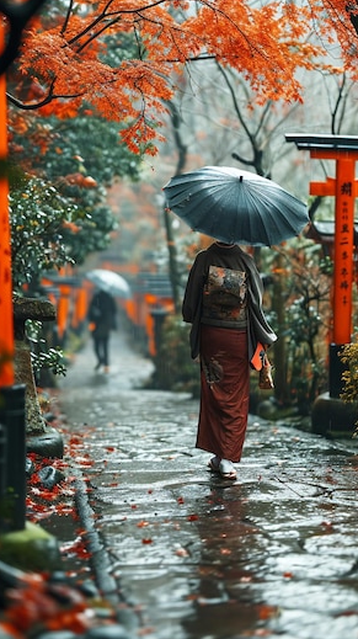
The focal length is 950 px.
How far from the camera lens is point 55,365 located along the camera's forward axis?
1316cm

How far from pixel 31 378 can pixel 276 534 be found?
419 cm

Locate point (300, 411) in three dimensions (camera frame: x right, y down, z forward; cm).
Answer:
(206, 156, 1614)

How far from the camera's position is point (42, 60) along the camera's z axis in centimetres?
1109

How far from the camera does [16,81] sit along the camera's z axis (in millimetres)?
16358

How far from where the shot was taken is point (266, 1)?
1650 cm

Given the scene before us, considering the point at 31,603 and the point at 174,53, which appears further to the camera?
the point at 174,53

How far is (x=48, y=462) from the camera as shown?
1043cm

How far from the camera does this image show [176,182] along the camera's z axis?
1016 cm

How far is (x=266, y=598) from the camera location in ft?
19.9

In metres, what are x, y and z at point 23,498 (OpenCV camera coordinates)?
(-1.01, 1.16, 6.22)

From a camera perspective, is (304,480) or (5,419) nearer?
(5,419)

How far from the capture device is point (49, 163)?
1913 centimetres

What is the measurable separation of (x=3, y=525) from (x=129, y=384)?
65.2 ft

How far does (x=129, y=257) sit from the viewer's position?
5833 centimetres

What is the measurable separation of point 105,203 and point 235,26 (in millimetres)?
12677

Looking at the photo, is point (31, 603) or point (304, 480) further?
point (304, 480)

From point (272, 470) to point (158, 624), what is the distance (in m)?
5.08

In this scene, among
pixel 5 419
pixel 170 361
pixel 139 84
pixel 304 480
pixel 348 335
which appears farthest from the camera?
pixel 170 361

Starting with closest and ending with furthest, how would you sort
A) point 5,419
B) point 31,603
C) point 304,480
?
point 31,603 → point 5,419 → point 304,480

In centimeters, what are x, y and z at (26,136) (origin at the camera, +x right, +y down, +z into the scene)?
(-286, -344, 1778)

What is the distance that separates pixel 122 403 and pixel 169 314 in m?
6.19

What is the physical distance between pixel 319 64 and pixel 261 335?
20.6 feet
